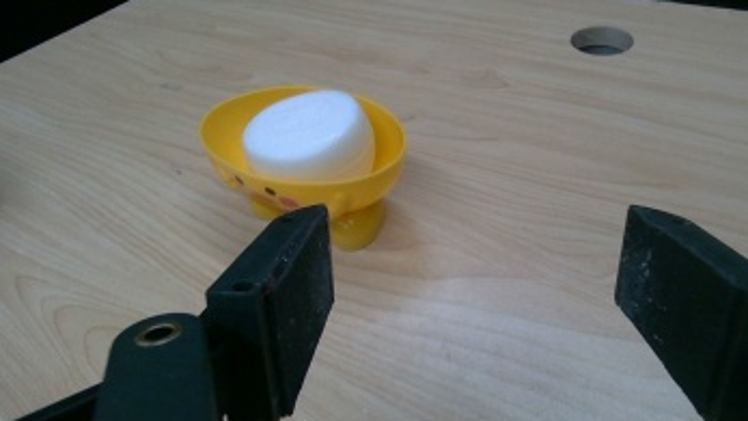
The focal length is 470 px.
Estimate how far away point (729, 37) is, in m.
0.370
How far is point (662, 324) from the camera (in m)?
0.086
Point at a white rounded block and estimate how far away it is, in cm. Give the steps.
Position in the image: (309, 132)
Opposite edges: (244, 134), (374, 134)
Size in pixels = 374 - 244 = 130 px
Physical size ~ 6.5 cm
Distance = focal length * physical size / size in pixels = 470 * 6.5 / 130 = 23.5 cm
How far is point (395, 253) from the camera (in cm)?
25.5
